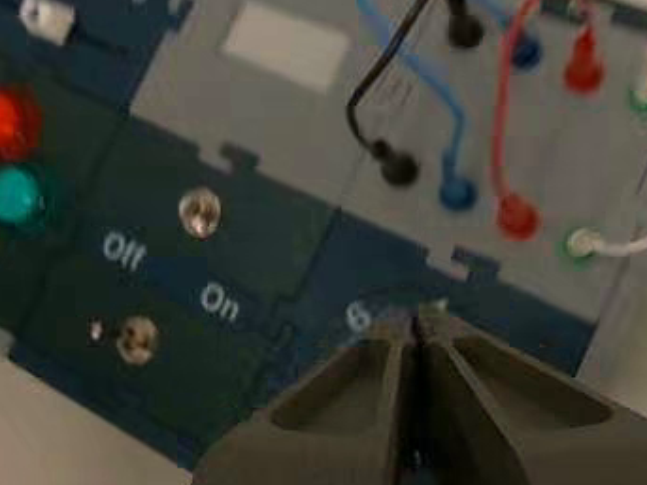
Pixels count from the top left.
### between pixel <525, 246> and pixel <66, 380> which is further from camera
pixel <66, 380>

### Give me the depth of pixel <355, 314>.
285 mm

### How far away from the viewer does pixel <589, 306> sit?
262 mm

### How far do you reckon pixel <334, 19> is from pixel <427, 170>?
71 mm

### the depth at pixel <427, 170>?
284 mm

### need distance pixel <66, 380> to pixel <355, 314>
117 mm

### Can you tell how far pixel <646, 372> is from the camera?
289 mm

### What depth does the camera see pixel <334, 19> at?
303 mm

